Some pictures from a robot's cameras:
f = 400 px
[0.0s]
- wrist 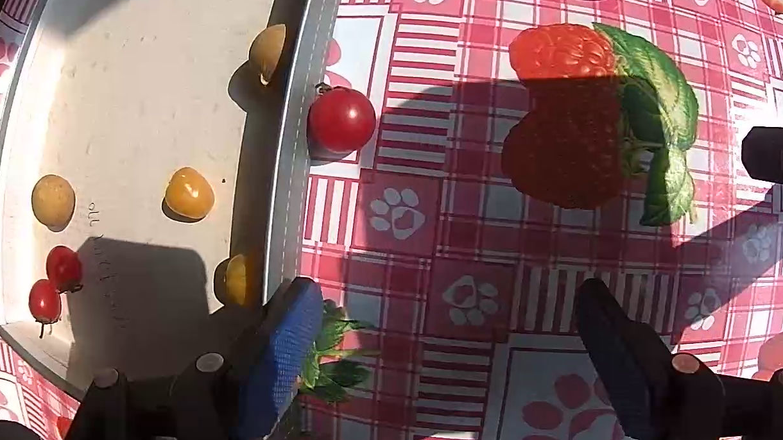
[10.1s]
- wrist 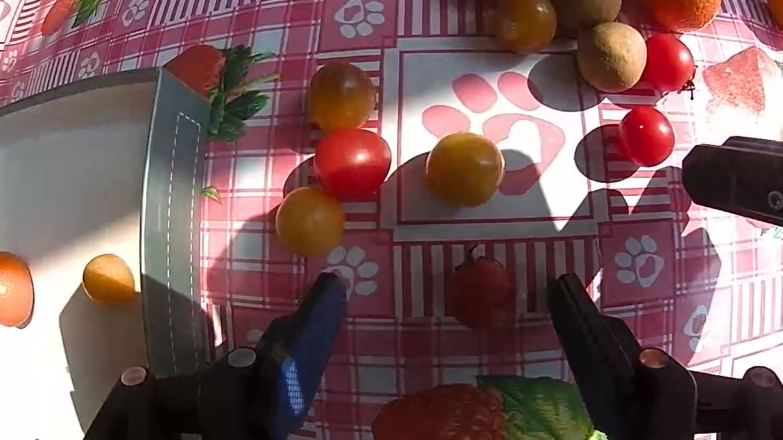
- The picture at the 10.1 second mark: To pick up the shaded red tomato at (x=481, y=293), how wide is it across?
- 2.2 cm
